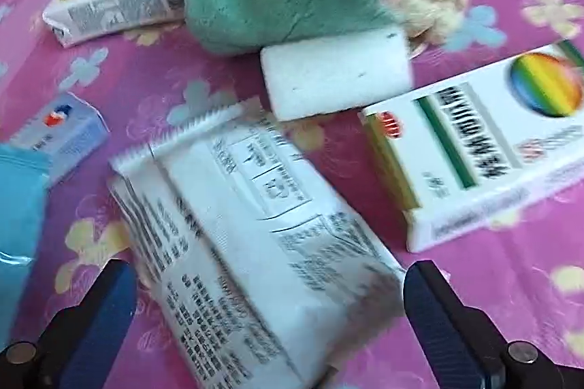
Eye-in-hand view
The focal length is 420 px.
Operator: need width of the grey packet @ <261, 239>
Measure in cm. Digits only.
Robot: 8.0
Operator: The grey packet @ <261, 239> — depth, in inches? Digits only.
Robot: 5.7
